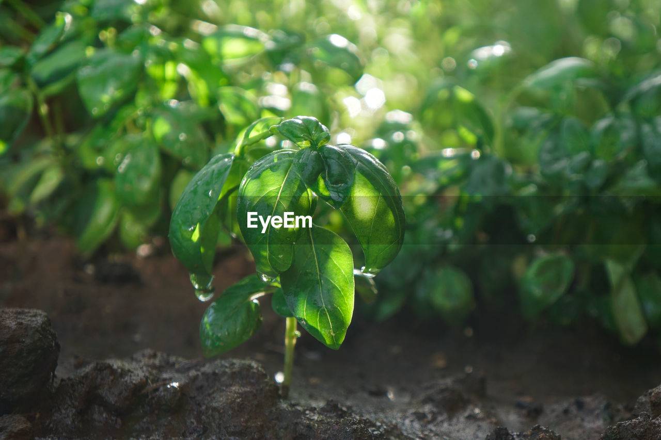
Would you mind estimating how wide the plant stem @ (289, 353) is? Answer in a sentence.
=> The physical width of the plant stem @ (289, 353) comes out to 4 millimetres.
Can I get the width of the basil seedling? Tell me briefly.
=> The width of the basil seedling is 105 millimetres.
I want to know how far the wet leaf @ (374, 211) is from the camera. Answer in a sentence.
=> From the viewpoint of this photo, the wet leaf @ (374, 211) is 280 millimetres away.
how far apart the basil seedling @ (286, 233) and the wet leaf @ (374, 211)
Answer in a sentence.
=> The actual distance between the basil seedling @ (286, 233) and the wet leaf @ (374, 211) is close to 37 millimetres.
